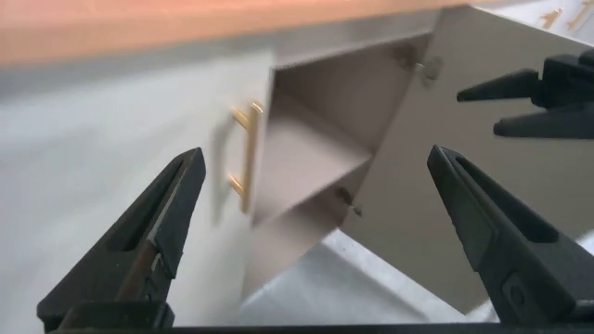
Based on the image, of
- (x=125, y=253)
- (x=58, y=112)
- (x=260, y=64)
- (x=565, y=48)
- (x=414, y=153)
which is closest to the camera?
(x=125, y=253)

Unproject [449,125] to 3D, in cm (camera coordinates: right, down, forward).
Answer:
(28.9, -8.7, 56.8)

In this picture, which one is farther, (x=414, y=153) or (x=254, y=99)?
(x=414, y=153)

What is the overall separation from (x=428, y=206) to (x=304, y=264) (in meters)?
0.399

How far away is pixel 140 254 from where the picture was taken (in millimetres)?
77

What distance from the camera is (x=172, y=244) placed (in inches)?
3.75

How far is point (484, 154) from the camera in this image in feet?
1.811

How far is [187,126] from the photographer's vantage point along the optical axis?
23.2 cm

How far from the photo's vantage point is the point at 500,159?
53.9 cm

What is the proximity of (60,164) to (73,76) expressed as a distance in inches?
2.28

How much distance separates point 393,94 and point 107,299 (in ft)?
2.088

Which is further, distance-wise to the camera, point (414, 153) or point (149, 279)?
point (414, 153)

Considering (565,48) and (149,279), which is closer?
(149,279)

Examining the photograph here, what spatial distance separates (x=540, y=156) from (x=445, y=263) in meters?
0.337

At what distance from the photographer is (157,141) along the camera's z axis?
21.9 cm

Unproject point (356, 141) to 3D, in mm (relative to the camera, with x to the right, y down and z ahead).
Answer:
(146, -73, 737)

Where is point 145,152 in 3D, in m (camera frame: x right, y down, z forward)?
(-0.111, -0.014, 0.218)

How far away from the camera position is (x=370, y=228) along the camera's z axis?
0.817 metres

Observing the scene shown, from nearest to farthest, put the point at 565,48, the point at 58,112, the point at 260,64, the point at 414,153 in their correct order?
the point at 58,112
the point at 260,64
the point at 565,48
the point at 414,153

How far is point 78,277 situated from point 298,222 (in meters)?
0.801

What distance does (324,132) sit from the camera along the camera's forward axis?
734 millimetres

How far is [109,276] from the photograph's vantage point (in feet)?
0.232

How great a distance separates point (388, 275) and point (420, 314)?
14.3cm
